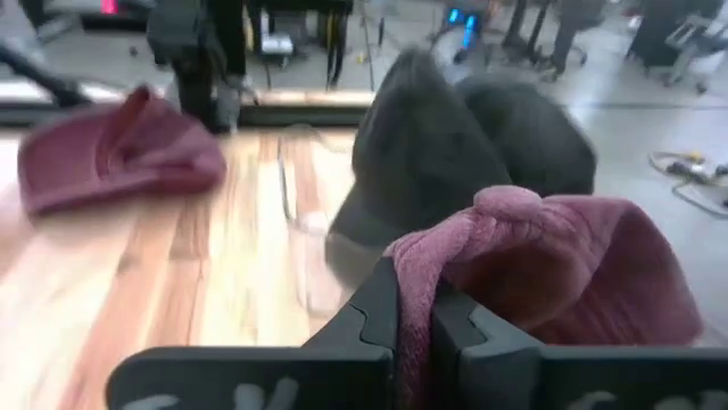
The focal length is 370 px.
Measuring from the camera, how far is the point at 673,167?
258.6cm

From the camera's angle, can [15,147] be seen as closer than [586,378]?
No

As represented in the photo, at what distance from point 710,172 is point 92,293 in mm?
3509

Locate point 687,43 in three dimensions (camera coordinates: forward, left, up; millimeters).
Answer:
(3810, -3359, 1700)

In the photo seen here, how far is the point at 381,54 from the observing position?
3428 mm

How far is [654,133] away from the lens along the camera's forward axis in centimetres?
305.4

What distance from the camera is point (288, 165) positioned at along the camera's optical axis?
0.53m

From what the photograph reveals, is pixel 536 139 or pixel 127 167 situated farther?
pixel 127 167

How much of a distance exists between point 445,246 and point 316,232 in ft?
1.09

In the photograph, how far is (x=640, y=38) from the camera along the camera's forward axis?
12.860 ft

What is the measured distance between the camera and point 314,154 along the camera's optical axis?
561 millimetres

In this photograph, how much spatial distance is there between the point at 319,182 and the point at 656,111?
13.841 ft

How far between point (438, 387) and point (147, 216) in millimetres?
426

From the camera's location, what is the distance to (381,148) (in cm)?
28.4

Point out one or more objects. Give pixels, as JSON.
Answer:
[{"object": "maroon hat", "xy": [569, 268]}]

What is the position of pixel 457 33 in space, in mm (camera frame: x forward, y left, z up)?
(3306, -836, 1562)

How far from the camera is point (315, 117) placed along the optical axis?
0.62 meters

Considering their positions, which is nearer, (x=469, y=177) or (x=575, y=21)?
(x=469, y=177)
